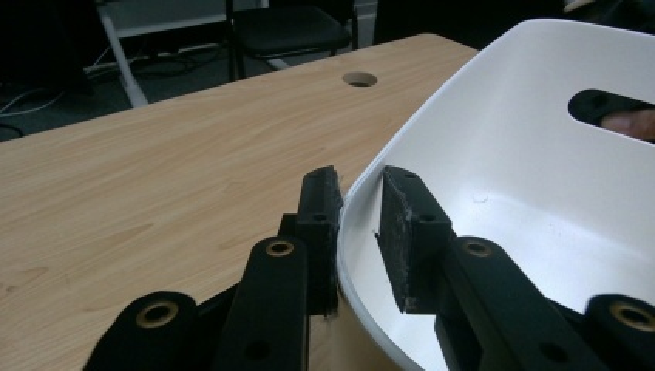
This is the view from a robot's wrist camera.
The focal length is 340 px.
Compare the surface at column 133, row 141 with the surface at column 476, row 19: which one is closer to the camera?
Of the surface at column 133, row 141 and the surface at column 476, row 19, the lower depth value goes to the surface at column 133, row 141.

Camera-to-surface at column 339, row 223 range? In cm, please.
The surface at column 339, row 223 appears at a camera distance of 8.9 centimetres.

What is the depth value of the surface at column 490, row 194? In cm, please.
The estimated depth of the surface at column 490, row 194 from the camera is 26.1 centimetres.

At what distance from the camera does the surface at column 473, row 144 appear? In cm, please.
The camera's distance to the surface at column 473, row 144 comes out to 24.1 centimetres.

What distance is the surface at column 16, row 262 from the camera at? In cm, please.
In camera coordinates, the surface at column 16, row 262 has a depth of 24.0 centimetres.

